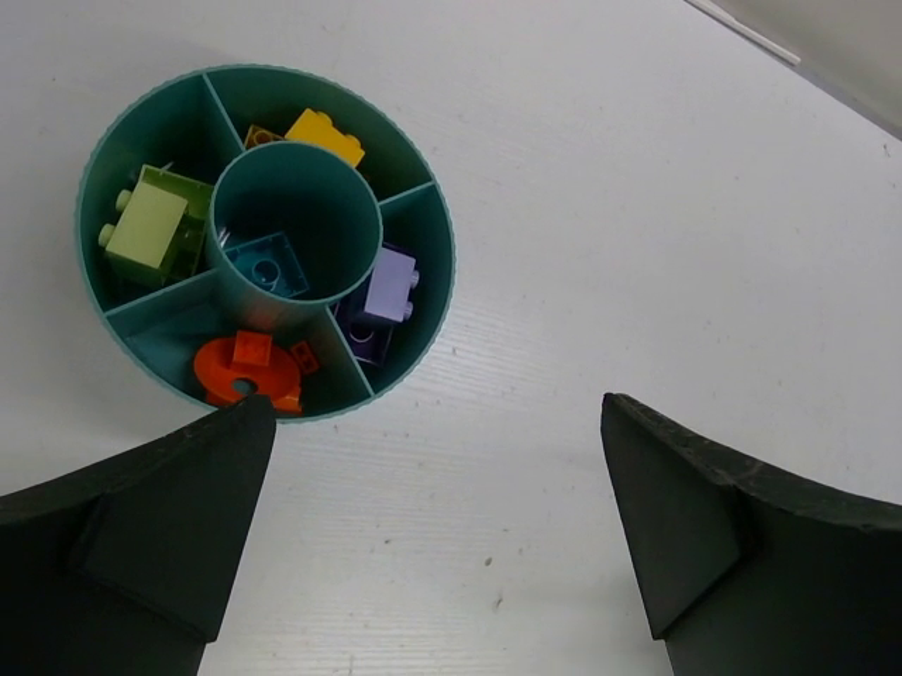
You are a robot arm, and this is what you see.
> Is the teal brick at <268, 264> left or right of the robot hand?
The answer is left.
> How far should the hand move laterally to line up with the round teal dish at <158, 130>?
Maybe 118 millimeters to the left.
> How far ahead, along the approach direction, is the teal brick at <268, 264> from the gripper fingers?
Something like 117 millimeters.
> Along the gripper's pointing direction, how far is the fingertip plane from the round teal dish at <158, 130>?
Still 134 millimeters.
